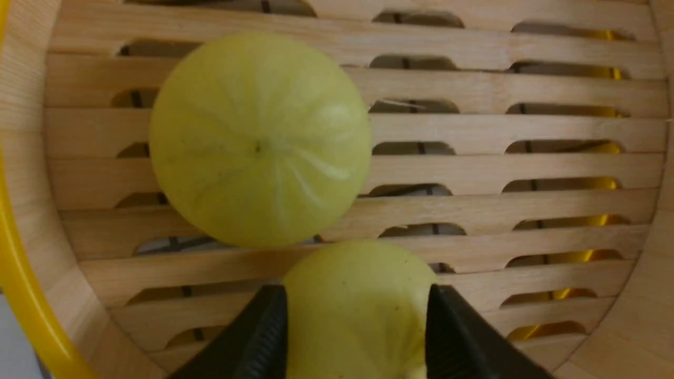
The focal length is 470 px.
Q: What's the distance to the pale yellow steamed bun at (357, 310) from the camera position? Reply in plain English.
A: Relative to the camera, the pale yellow steamed bun at (357, 310) sits at a depth of 110 millimetres.
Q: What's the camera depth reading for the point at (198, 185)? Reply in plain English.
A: The picture puts the point at (198, 185) at a depth of 109 millimetres.
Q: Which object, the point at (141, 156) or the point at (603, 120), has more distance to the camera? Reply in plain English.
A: Out of the point at (141, 156) and the point at (603, 120), the one further from the camera is the point at (603, 120).
